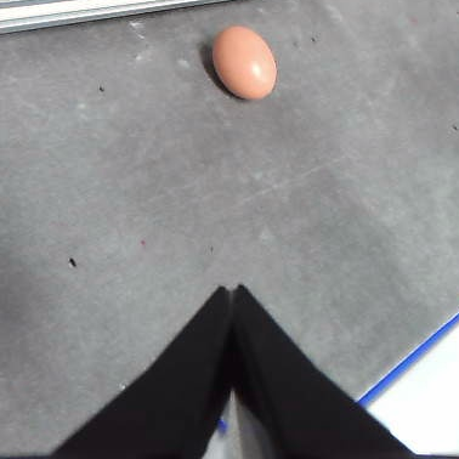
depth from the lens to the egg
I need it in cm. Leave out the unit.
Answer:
40.3
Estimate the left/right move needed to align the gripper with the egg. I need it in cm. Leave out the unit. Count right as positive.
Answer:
+0.8
